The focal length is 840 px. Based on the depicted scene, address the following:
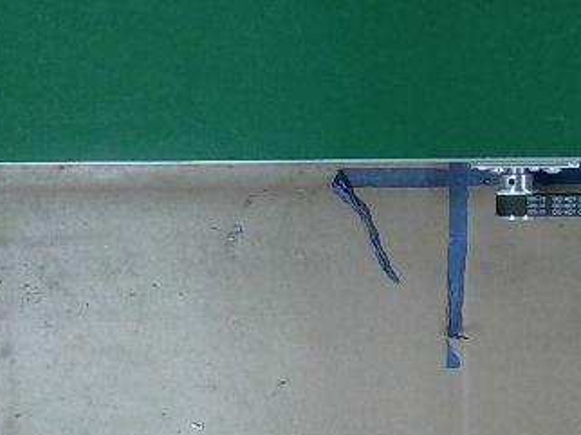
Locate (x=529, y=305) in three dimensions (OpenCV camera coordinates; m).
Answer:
(0.126, 0.046, 0.432)

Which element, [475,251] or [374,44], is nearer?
[374,44]

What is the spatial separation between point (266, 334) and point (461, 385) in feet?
0.355

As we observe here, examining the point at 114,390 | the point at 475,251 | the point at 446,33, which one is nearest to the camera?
the point at 446,33

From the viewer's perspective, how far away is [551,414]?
0.433m

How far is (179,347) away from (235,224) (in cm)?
7.4

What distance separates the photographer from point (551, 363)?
0.432 m

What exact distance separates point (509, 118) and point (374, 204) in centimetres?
10.1

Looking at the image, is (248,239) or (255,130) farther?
(248,239)

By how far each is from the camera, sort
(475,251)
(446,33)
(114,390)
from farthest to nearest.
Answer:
(114,390), (475,251), (446,33)

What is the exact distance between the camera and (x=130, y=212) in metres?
0.459

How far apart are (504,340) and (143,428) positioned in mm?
202

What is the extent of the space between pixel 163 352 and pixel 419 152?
0.612 feet

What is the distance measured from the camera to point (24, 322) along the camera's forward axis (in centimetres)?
47.0

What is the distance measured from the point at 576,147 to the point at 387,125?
83mm

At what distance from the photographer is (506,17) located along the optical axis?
360mm

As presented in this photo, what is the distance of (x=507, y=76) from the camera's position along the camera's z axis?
36.1cm

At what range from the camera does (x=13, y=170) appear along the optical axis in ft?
1.530

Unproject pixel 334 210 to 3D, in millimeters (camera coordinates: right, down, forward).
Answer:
(23, -4, 444)

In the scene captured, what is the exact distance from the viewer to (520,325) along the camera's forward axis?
43.3cm

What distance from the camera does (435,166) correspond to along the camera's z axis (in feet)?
1.427

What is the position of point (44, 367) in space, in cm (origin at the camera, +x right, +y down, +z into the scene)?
(-13.3, 8.2, 47.0)

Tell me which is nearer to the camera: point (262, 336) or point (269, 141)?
point (269, 141)
